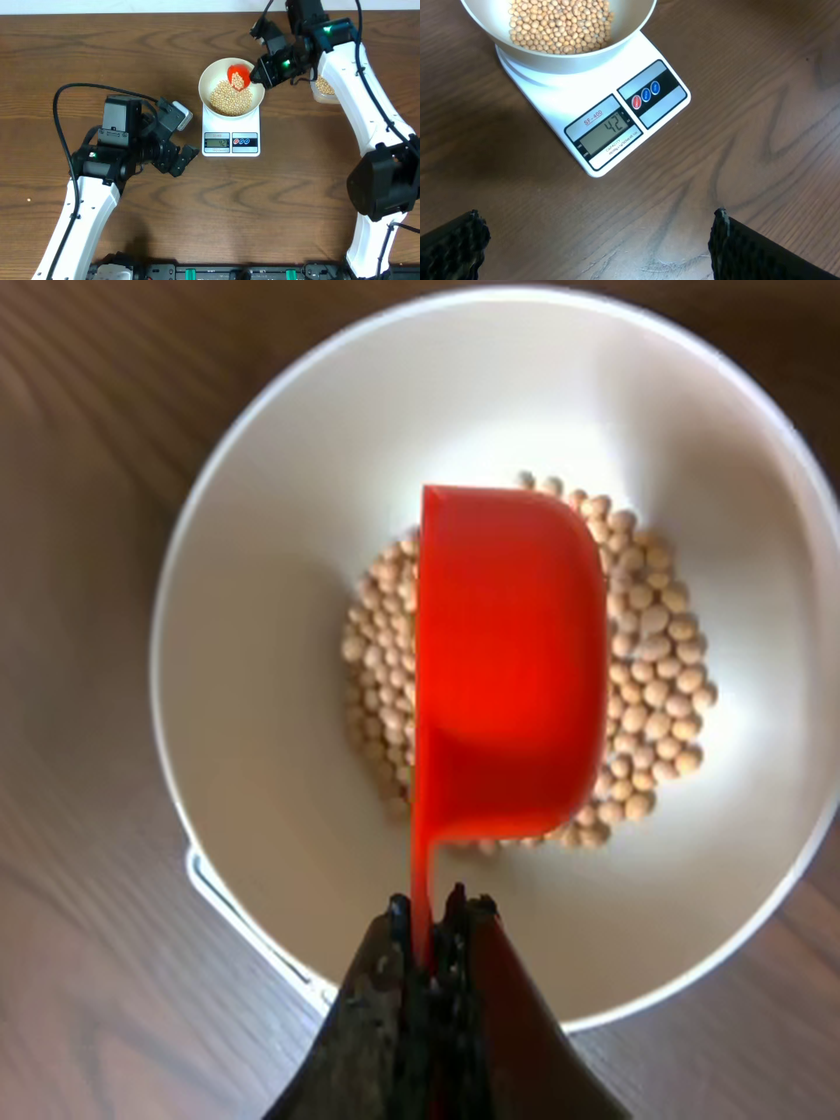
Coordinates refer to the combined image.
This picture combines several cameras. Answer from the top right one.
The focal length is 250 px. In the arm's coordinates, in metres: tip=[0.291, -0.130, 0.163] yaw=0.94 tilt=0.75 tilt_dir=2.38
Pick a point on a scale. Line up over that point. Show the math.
Scale: pixel (615, 127)
Where the gripper would land: (579, 218)
Gap right in the image ~ 0.035 m
Gap up in the image ~ 0.093 m
Image right, in the arm's axes = (cos(yaw), sin(yaw)) = (cos(0.94), sin(0.94)) = (0.590, 0.808)
Image up, in the arm's axes = (-sin(yaw), cos(yaw)) = (-0.808, 0.590)
Move = gap right * image right + gap up * image up = 0.035 * (0.590, 0.808) + 0.093 * (-0.808, 0.590) = (-0.054, 0.083) m
Target = tip + move = (0.291, -0.130) + (-0.054, 0.083) = (0.237, -0.047) m
Distance to move = sqrt((-0.054)**2 + 0.083**2) = 0.099 m
Lined up before the move (within 0.02 m)? 0.099 >= 0.02, so no
